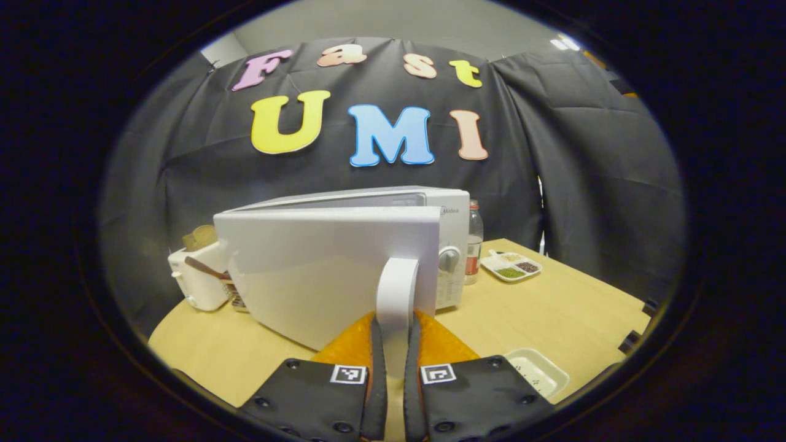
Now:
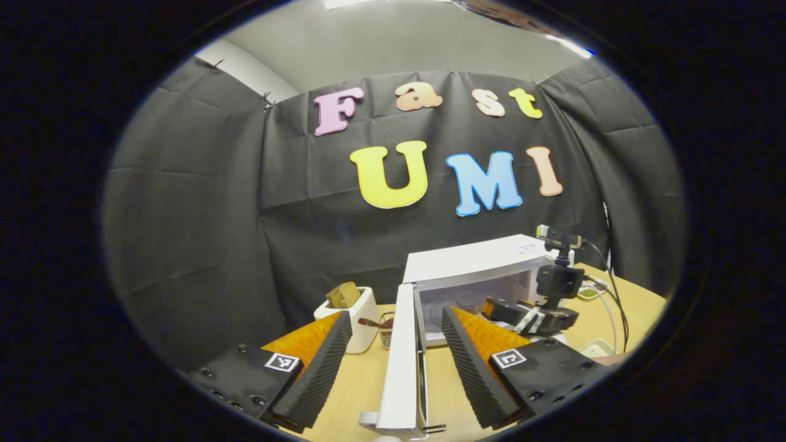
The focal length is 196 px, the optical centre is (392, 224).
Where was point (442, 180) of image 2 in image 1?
[341, 129]
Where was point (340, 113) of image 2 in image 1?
[262, 70]
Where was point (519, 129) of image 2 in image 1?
[449, 93]
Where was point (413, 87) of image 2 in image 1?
[342, 48]
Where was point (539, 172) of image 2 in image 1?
[461, 134]
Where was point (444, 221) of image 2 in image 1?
[336, 172]
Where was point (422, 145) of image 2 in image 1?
[326, 94]
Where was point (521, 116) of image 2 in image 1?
[455, 82]
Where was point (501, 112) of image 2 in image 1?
[431, 74]
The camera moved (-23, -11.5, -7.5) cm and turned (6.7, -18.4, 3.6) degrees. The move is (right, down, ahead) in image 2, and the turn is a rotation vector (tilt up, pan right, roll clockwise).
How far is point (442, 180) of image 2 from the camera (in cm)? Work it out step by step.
In image 1: (341, 129)
Lens distortion: too large to triangulate
Depth ≈ 82.8 cm
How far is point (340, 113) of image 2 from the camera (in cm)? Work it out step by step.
In image 1: (262, 70)
Lens distortion: too large to triangulate
Depth ≈ 88.4 cm
